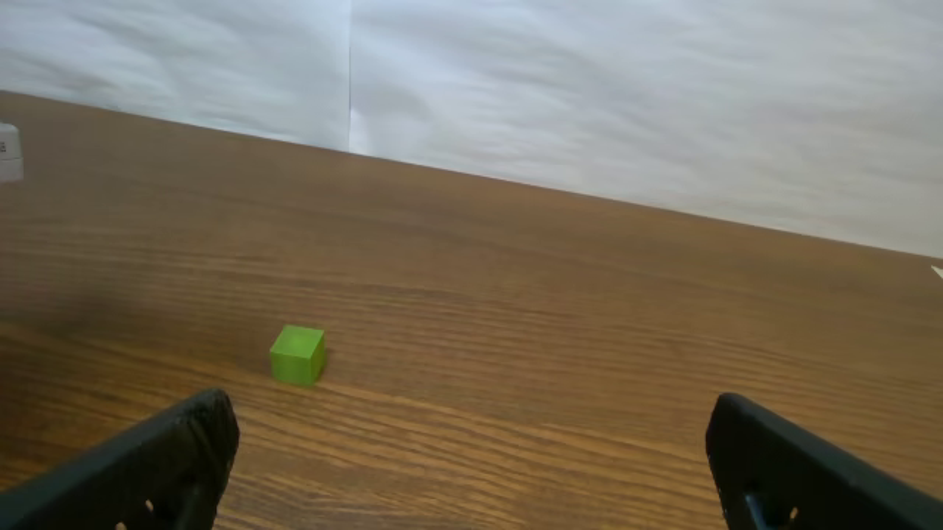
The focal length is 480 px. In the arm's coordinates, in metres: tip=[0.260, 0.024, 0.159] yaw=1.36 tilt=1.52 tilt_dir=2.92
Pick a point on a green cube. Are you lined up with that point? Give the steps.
Green cube: at (296, 355)
Spot straight below the gripper: below the image
Offset right in the image ≈ -0.094 m
Offset up in the image ≈ 0.160 m
Image right, in the arm's axes = (cos(yaw), sin(yaw)) = (cos(1.36), sin(1.36)) = (0.209, 0.978)
Image up, in the arm's axes = (-sin(yaw), cos(yaw)) = (-0.978, 0.209)
Move = offset right * image right + offset up * image up = -0.094 * (0.209, 0.978) + 0.160 * (-0.978, 0.209) = (-0.176, -0.058) m
New position = tip + move = (0.260, 0.024) + (-0.176, -0.058) = (0.084, -0.034) m
Length of the move = sqrt((-0.176)^2 + (-0.058)^2) = 0.185 m
Lined up (within 0.02 m)? 0.185 >= 0.02, so no
